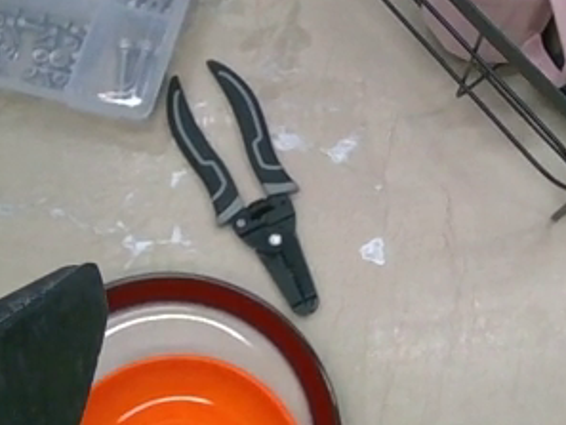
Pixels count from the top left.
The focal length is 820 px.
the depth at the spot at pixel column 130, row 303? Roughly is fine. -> Roughly 51 centimeters from the viewpoint.
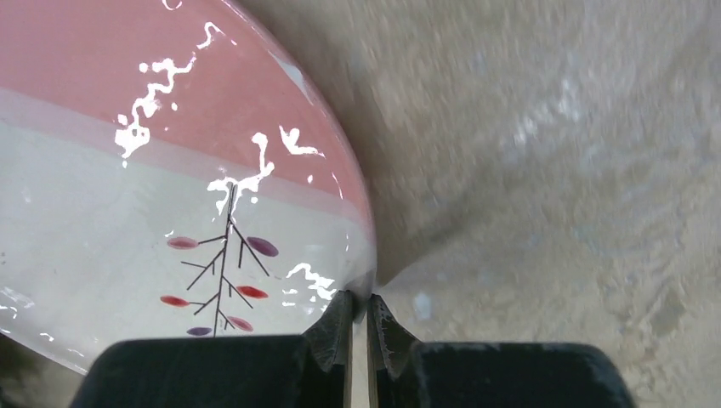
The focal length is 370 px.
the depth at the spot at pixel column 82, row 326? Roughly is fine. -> Roughly 20 centimeters from the viewpoint.
